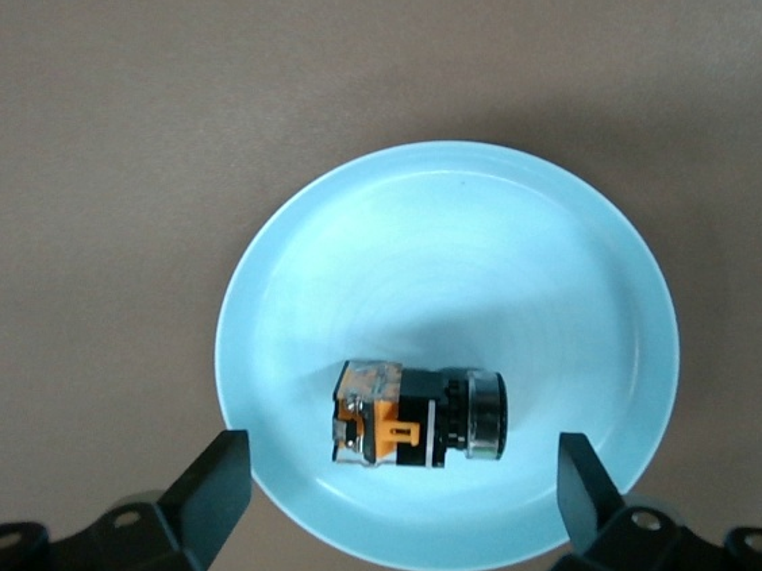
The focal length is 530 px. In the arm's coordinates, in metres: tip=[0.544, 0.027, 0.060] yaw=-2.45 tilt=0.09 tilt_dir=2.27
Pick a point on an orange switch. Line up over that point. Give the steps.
Orange switch: at (412, 415)
Where the gripper would land: (408, 415)
Offset right in the image ≈ 0.001 m
Offset up in the image ≈ 0.000 m
Image right, in the arm's axes = (cos(yaw), sin(yaw)) = (cos(-2.45), sin(-2.45)) = (-0.770, -0.638)
Image up, in the arm's axes = (-sin(yaw), cos(yaw)) = (0.638, -0.770)
Move = offset right * image right + offset up * image up = 0.001 * (-0.770, -0.638) + 0.000 * (0.638, -0.770) = (-0.001, -0.001) m
New position = tip + move = (0.544, 0.027) + (-0.001, -0.001) = (0.543, 0.026) m
Length of the move = sqrt((-0.001)^2 + (-0.001)^2) = 0.001 m
Lined up already (within 0.02 m)? 0.001 < 0.02, so yes
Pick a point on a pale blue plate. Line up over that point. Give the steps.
Pale blue plate: at (446, 259)
Where the gripper would land: (408, 415)
Offset right in the image ≈ 0.016 m
Offset up in the image ≈ 0.053 m
Image right, in the arm's axes = (cos(yaw), sin(yaw)) = (cos(-2.45), sin(-2.45)) = (-0.770, -0.638)
Image up, in the arm's axes = (-sin(yaw), cos(yaw)) = (0.638, -0.770)
Move = offset right * image right + offset up * image up = 0.016 * (-0.770, -0.638) + 0.053 * (0.638, -0.770) = (0.021, -0.051) m
New position = tip + move = (0.544, 0.027) + (0.021, -0.051) = (0.565, -0.024) m
Length of the move = sqrt(0.021^2 + (-0.051)^2) = 0.055 m
Lined up already (within 0.02 m)? 0.055 >= 0.02, so no
